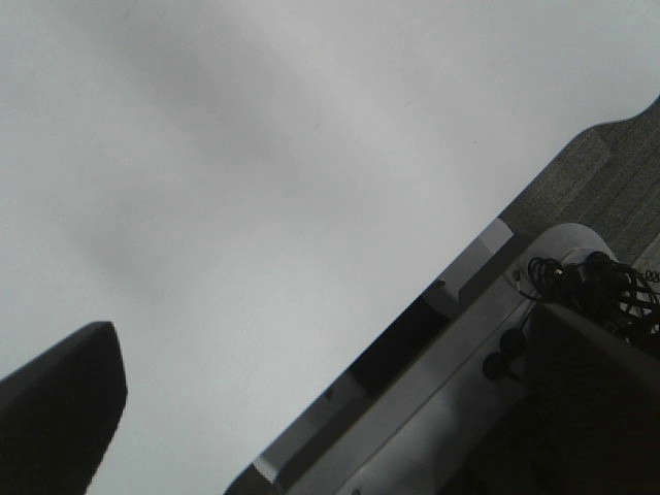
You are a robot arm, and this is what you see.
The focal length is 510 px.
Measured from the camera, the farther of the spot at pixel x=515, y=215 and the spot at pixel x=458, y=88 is the spot at pixel x=515, y=215.
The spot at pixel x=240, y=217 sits 28.5 cm from the camera.
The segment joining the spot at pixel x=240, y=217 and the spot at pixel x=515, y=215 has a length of 132.3 cm.
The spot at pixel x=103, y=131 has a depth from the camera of 26.0 cm.
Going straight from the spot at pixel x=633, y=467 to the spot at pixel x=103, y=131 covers 25.5 cm.
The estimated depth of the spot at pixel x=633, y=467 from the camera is 8.5 cm.
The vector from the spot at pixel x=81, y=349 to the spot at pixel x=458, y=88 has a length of 27.3 cm.
